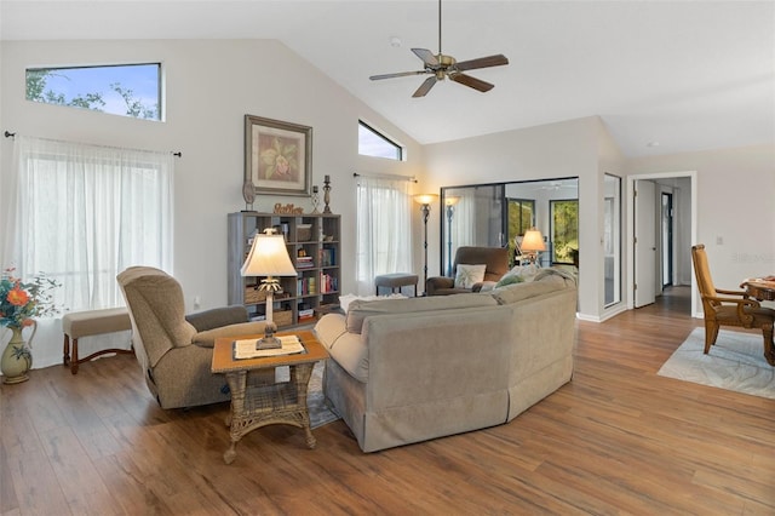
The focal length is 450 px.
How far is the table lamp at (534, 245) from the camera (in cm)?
492.6
